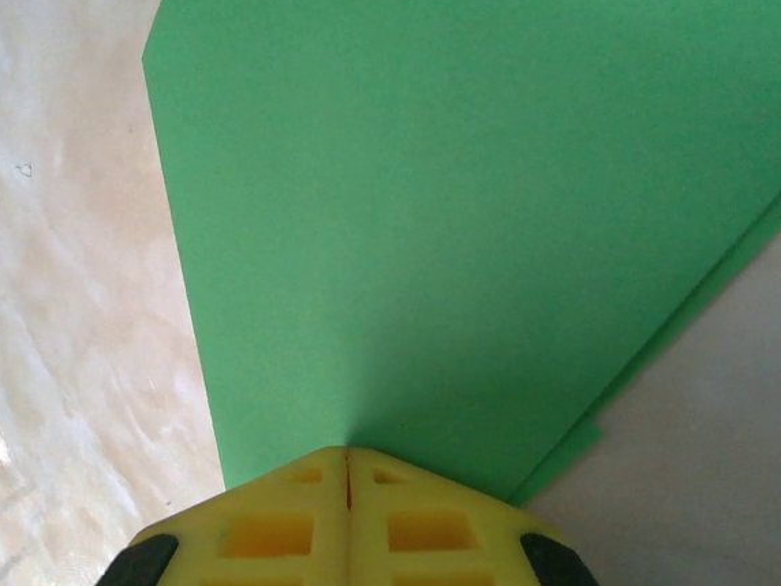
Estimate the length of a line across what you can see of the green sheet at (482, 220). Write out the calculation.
Real span ~ 9.6 cm
Endpoints: (174, 220), (762, 220)
Span in pixels = 762 - 174 = 588 px
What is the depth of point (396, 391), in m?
0.09
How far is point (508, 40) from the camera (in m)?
0.07
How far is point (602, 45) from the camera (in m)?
0.06
